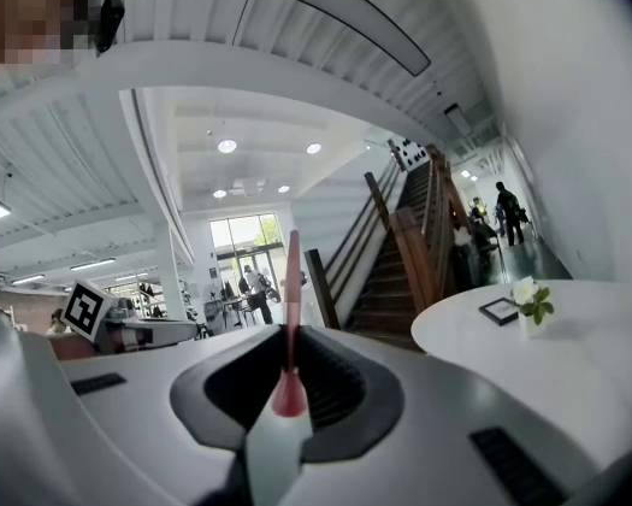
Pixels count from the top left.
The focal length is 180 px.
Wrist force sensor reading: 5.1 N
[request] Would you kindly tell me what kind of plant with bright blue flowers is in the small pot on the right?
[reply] The flower is white, not blue.
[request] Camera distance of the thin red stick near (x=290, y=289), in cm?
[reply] 11 cm
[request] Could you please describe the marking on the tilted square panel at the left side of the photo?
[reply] It has a blocky black-and-white pattern, like a printed fiducial marker.
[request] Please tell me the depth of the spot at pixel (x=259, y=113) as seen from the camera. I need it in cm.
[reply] 424 cm
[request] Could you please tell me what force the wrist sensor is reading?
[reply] 5.1 N
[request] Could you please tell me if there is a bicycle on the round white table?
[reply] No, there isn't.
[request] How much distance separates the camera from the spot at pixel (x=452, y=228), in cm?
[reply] 231 cm
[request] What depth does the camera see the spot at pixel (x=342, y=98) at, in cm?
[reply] 137 cm
